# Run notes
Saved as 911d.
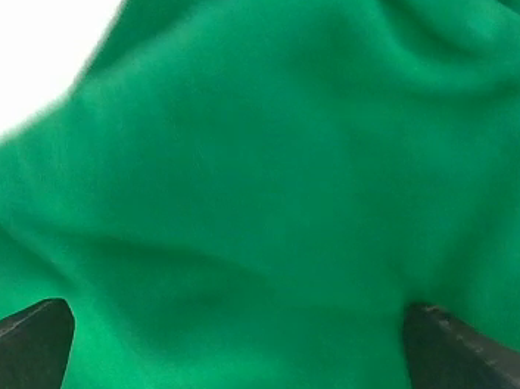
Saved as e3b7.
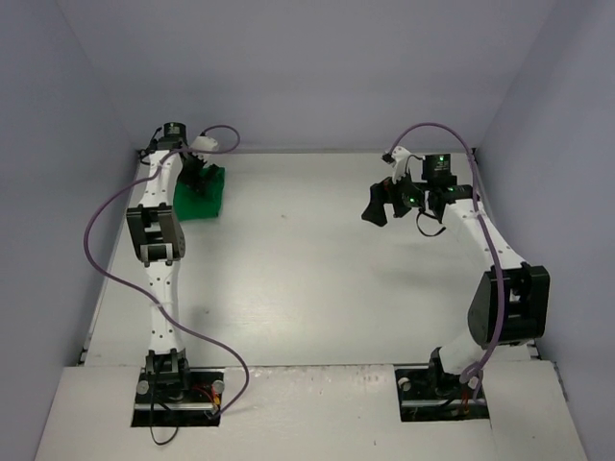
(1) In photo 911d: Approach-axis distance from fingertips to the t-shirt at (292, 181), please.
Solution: approx. 0.5 inches
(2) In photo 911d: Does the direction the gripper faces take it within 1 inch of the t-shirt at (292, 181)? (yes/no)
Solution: no
